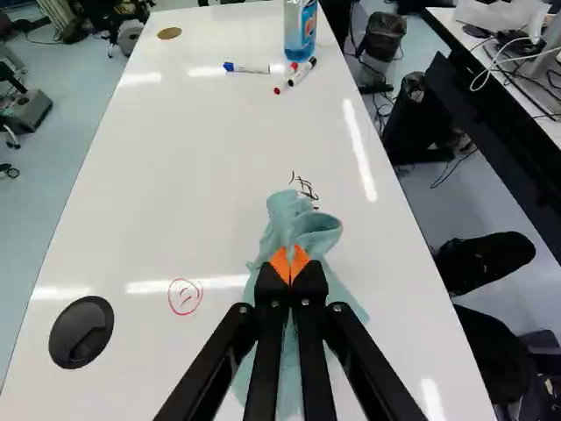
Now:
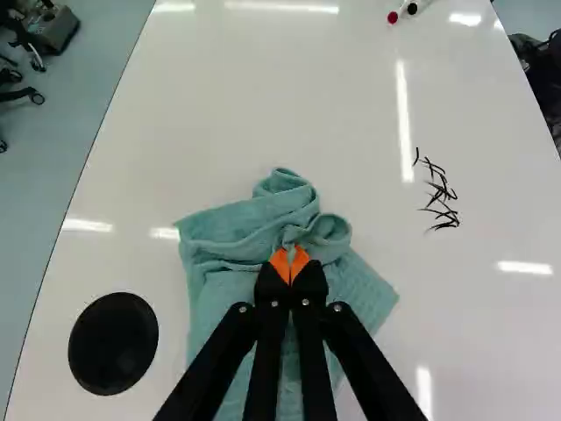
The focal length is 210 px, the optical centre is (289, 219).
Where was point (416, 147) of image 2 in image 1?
[292, 171]
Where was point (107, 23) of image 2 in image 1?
[78, 102]
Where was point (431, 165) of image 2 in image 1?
[302, 180]
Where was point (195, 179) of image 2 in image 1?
[140, 213]
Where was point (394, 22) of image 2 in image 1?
[278, 93]
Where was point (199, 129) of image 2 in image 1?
[144, 179]
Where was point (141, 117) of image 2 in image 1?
[102, 177]
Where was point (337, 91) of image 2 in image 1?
[240, 143]
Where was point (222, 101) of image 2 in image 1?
[160, 159]
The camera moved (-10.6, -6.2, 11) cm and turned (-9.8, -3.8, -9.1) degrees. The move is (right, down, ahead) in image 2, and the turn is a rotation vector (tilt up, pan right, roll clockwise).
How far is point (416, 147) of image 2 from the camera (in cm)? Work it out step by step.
Same point in image 1: (292, 171)
Lens distortion: small
With the camera's turn undone = (292, 171) rotated by (9.8, 3.8, 9.1) degrees = (317, 133)
Parallax in x = 317 - 416 = -99 px
Pixels from centre = 317 - 289 = 28 px
Depth = (focal length × move right - pixels from centre × move ahead) / parallax = (210 × (-10.6) - 28 × 11) / (-99) = (-2226 - 308) / (-99) = -2534 / (-99) = 25.6 cm
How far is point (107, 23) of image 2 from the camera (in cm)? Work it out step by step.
Same point in image 1: (78, 102)
Lens distortion: too large to triangulate
Estimated depth ≈ 150.2 cm
